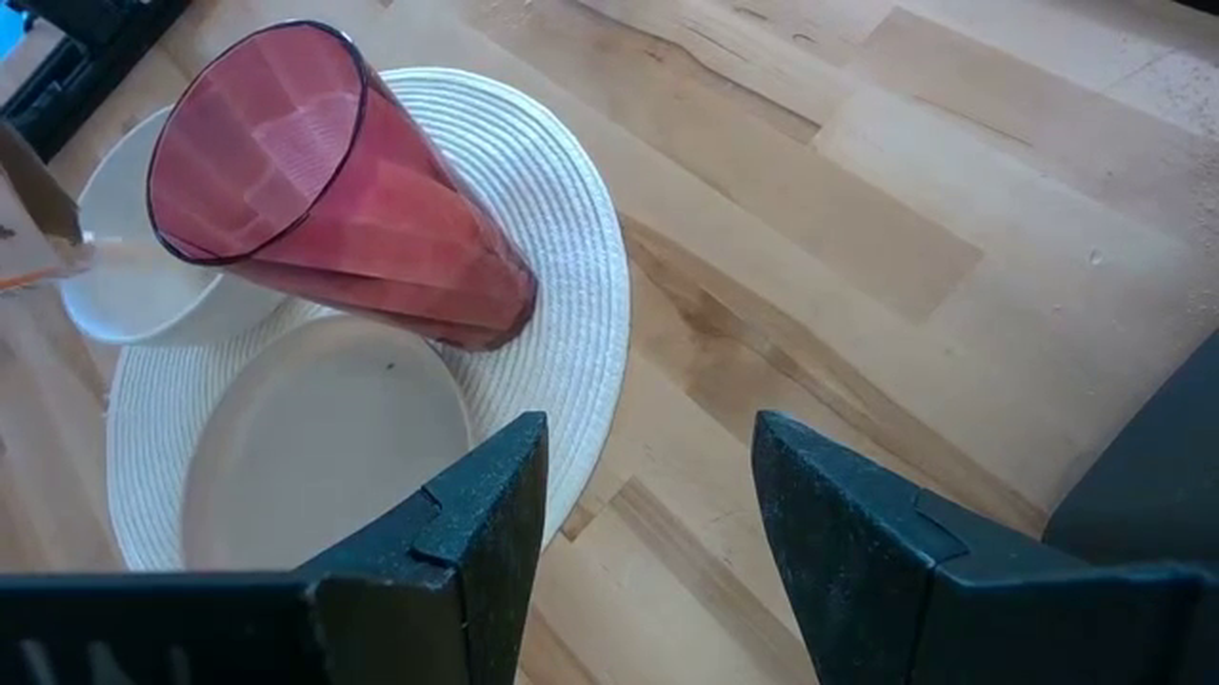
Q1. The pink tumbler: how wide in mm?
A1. 79 mm

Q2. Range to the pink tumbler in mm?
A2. 249 mm

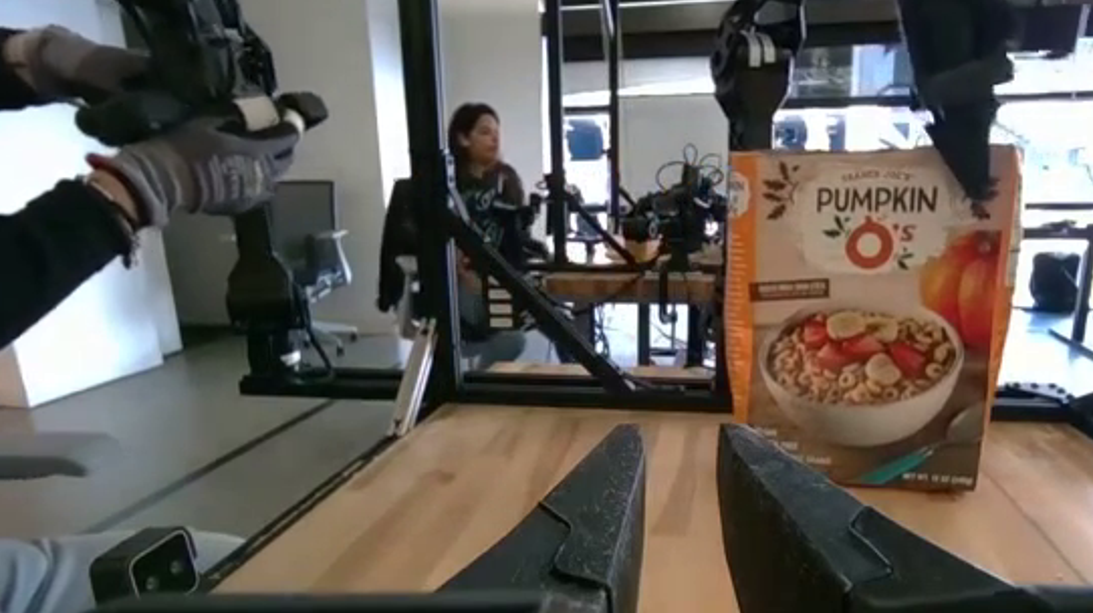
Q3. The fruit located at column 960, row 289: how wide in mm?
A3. 59 mm

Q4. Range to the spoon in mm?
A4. 536 mm

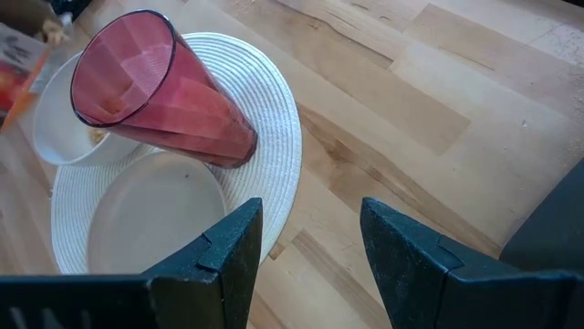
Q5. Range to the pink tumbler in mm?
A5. 224 mm

